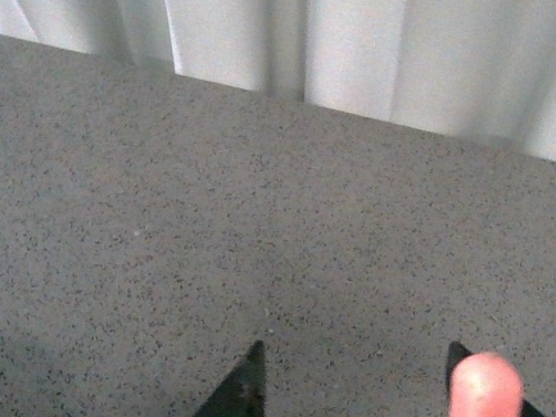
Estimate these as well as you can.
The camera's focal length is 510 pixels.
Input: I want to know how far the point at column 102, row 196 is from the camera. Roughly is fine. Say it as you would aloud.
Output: fifteen inches
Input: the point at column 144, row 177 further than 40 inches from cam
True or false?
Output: false
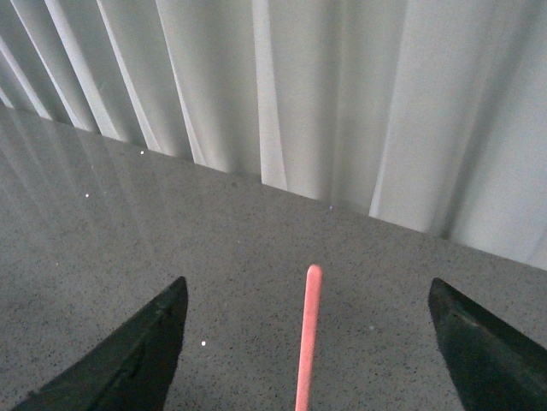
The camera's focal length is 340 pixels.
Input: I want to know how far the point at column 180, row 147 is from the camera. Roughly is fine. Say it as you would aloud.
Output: twenty-seven inches
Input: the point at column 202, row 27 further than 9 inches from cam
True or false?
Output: true
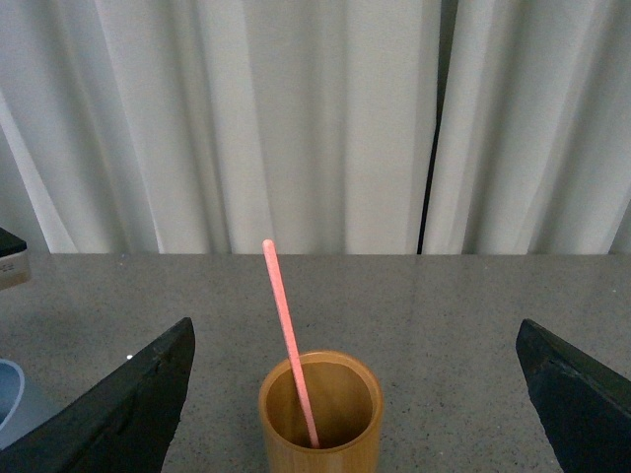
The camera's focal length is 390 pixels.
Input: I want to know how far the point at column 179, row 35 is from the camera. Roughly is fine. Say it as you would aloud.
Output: twenty-one inches
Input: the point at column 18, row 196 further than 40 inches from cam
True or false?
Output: false
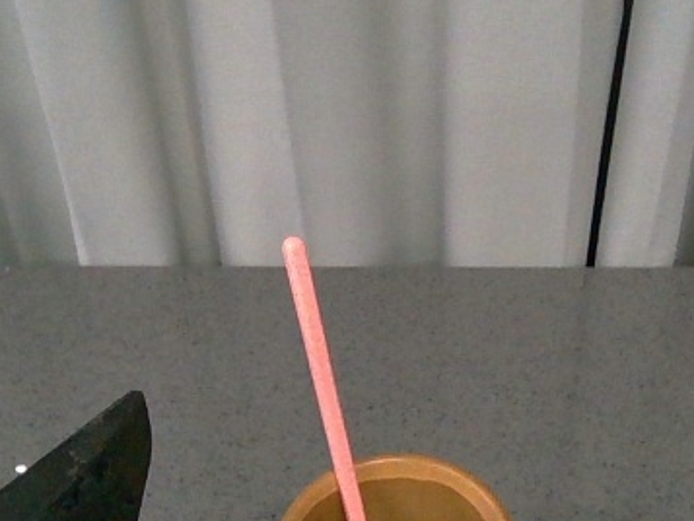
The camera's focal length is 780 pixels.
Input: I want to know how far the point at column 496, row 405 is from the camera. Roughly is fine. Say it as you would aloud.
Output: twenty inches
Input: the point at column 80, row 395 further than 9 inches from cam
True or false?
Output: true
